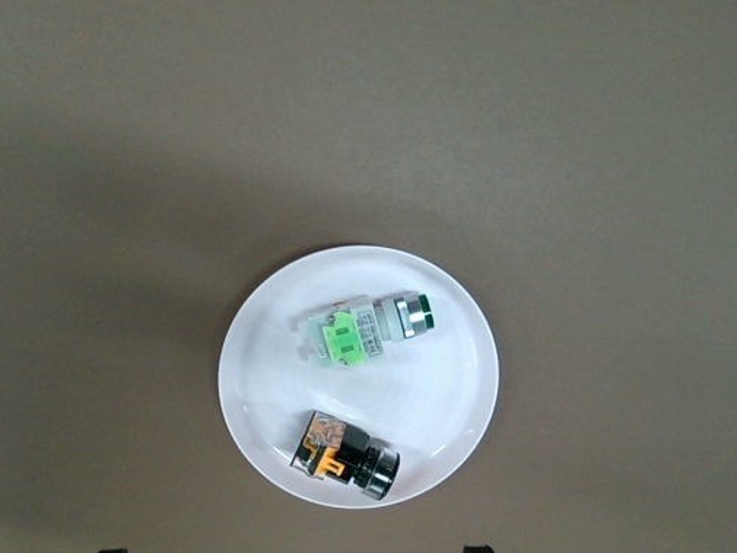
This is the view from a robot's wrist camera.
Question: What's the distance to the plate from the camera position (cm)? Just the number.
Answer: 39.0

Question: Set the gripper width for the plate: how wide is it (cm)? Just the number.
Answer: 18.4

